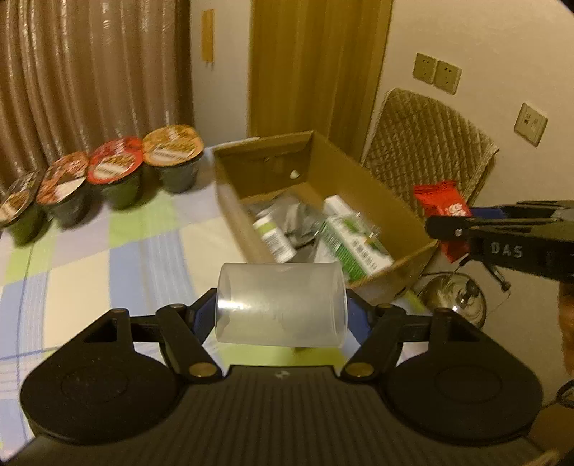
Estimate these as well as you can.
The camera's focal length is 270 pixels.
estimated 3D distance, the checked tablecloth at (107, 258) to the small bottle at (274, 237): 317 millimetres
the packet at (442, 208) distance to camera: 196 millimetres
depth at the small bottle at (274, 237): 314 millimetres
the cardboard box at (377, 193)–the packet at (442, 208) distance: 201 millimetres
the point at (485, 104) vs the cardboard box at (377, 193) nearer: the cardboard box at (377, 193)
distance camera to the green-white carton at (353, 241): 338 millimetres
